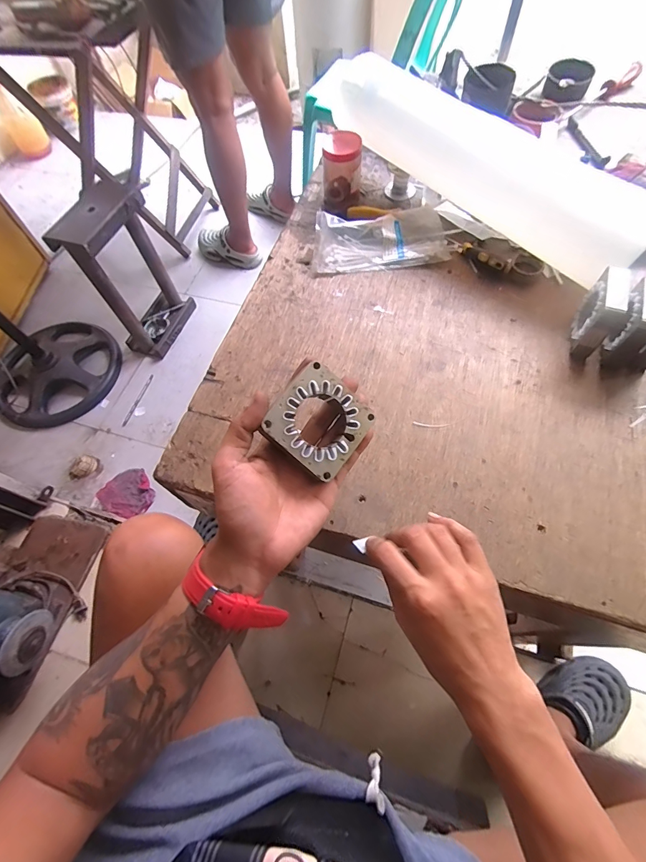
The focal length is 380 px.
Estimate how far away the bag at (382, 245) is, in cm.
54.8
